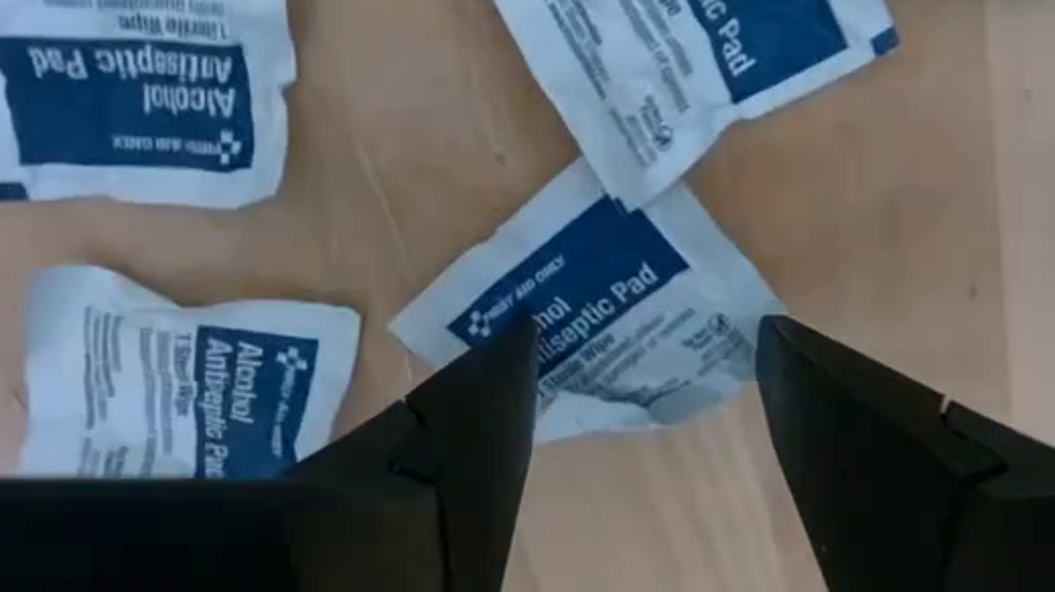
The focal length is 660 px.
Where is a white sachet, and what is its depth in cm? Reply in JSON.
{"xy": [644, 297], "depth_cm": 10.8}
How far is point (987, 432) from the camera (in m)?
0.066
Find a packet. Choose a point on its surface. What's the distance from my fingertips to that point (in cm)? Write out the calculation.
Where the fingertips would meet: at (644, 343), depth ≈ 10.9 cm
Packet: at (179, 392), depth ≈ 10.8 cm
Ahead = object depth - fingertip depth = 10.8 - 10.9 = -0.1 cm
Right of the fingertips ≈ -7.7 cm
Down from the fingertips ≈ 0.8 cm
Straight-line distance = √(ahead² + right² + down²) = √((-0.1)² + (-7.7)² + 0.8²) = 7.7 cm
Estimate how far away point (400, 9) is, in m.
0.092
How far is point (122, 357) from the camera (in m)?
0.106
